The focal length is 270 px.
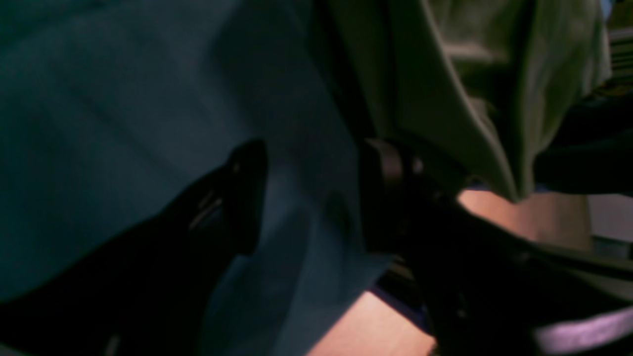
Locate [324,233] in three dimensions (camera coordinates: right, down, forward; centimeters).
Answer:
(0.1, 2.6, 13.4)

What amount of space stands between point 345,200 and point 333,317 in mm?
60

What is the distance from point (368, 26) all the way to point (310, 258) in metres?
0.115

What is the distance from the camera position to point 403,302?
0.989 ft

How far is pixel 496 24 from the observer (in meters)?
0.161

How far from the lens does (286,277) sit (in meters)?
0.126

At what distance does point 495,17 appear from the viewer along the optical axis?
0.523 ft

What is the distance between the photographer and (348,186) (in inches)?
5.35

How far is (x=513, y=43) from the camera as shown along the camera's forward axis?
0.548ft

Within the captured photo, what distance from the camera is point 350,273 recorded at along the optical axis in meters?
0.140

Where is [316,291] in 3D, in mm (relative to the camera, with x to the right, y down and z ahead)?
(-3, 55, 132)

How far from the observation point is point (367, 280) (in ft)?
0.474

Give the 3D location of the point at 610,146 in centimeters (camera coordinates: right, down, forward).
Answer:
(69.6, -8.4, 63.3)

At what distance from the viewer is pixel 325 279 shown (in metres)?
0.134
